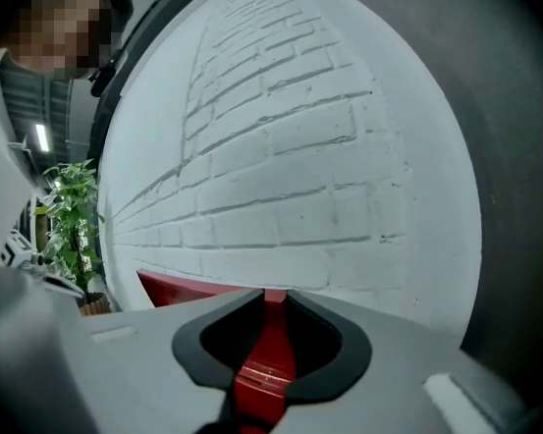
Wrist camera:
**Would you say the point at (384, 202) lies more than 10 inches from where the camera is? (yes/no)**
no

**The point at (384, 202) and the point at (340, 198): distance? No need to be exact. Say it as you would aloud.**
two inches

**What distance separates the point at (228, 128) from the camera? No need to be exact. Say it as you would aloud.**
ten inches

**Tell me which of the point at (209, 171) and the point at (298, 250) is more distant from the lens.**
the point at (209, 171)

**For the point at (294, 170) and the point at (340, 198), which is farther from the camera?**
the point at (294, 170)

